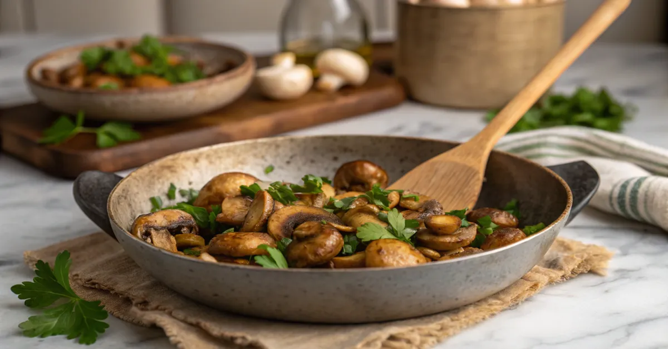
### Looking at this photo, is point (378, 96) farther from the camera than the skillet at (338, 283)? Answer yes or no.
Yes.

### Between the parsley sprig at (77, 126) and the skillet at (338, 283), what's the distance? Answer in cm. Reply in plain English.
Around 38.8 cm, point to point.

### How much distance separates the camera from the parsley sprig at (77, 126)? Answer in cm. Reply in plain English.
The parsley sprig at (77, 126) sits about 88.4 cm away.

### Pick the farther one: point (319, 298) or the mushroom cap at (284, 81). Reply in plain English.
It's the mushroom cap at (284, 81).

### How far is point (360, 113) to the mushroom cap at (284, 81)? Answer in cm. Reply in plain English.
That's roughly 8.2 cm.

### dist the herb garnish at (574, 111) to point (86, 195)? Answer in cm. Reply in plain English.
45.8 cm or so.

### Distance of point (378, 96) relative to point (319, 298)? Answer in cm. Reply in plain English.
The distance is about 48.8 cm.

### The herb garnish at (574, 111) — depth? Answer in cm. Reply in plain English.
It's 97.0 cm away.

